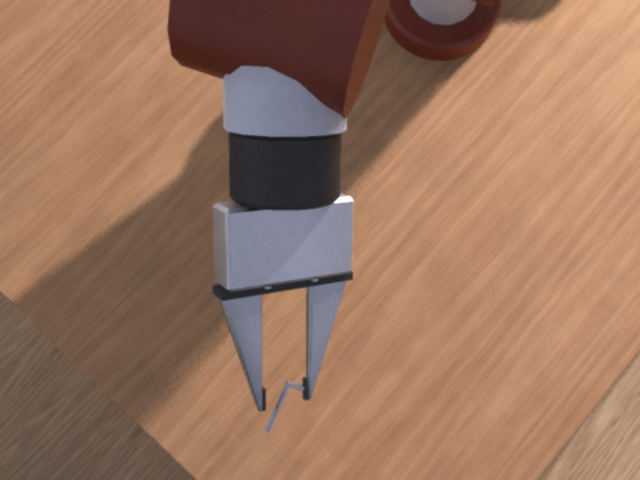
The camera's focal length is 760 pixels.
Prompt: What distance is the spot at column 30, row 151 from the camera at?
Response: ~838 millimeters

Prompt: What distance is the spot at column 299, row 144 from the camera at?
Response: ~442 millimeters

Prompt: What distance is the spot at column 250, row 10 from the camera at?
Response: ~410 millimeters

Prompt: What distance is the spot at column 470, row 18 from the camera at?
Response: ~834 millimeters

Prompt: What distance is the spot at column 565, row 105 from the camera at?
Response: ~846 millimeters

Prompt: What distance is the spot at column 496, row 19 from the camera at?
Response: ~843 millimeters

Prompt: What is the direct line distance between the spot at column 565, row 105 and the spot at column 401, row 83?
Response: ~183 millimeters

